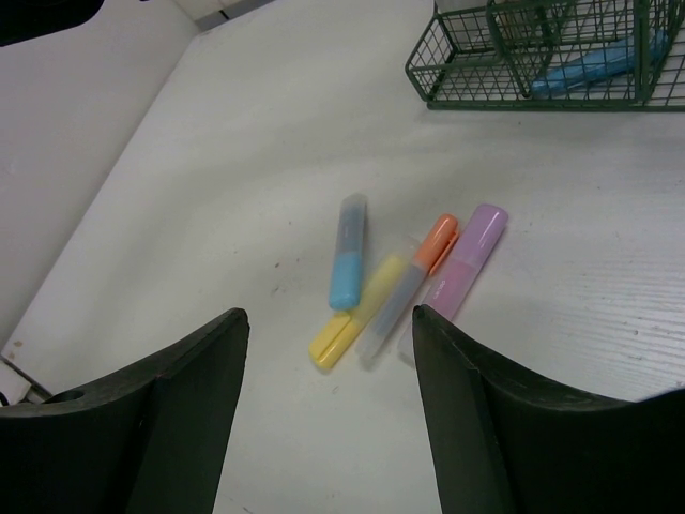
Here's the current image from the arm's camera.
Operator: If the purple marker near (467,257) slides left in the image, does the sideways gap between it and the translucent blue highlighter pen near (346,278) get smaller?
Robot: yes
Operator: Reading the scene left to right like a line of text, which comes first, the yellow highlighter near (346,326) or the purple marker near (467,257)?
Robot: the yellow highlighter
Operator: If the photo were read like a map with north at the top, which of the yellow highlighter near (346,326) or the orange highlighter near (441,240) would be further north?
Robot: the orange highlighter
